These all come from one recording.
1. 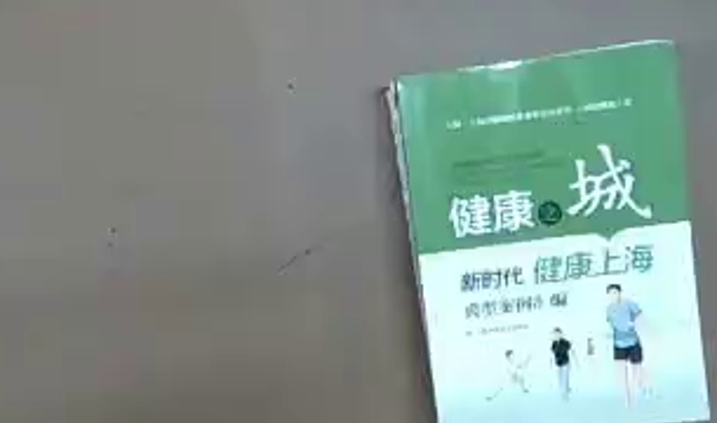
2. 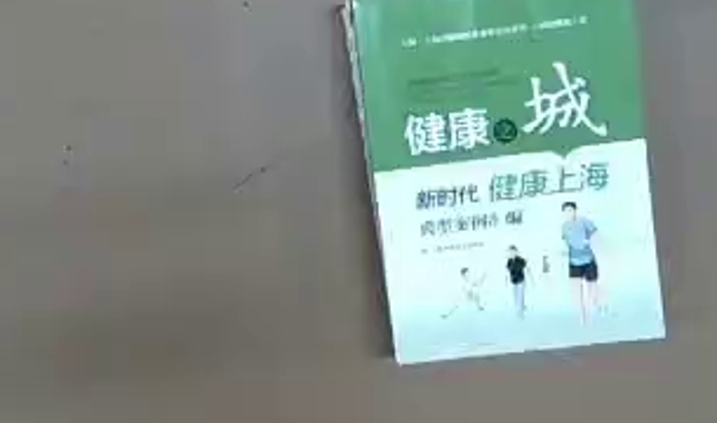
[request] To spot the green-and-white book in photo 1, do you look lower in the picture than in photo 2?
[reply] Yes.
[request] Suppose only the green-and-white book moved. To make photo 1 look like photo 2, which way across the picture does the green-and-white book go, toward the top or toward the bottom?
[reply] Toward the top.
